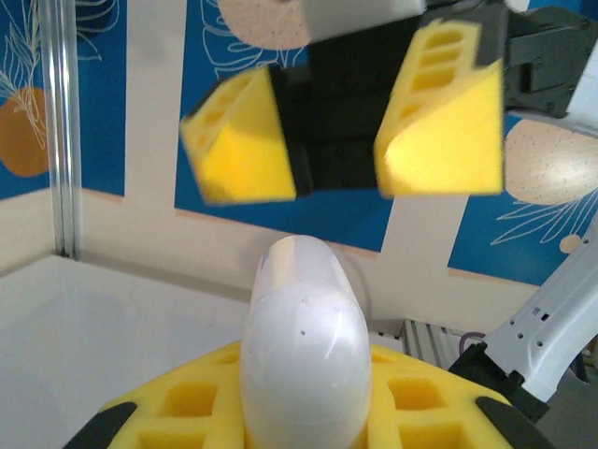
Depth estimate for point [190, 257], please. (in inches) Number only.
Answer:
30.2
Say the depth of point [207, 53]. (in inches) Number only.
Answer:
25.3
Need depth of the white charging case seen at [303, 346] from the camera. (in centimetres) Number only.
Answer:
5.1
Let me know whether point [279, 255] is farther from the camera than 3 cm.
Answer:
Yes.
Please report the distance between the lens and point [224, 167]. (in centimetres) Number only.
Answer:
12.3
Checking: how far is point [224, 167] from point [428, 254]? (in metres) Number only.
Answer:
0.616
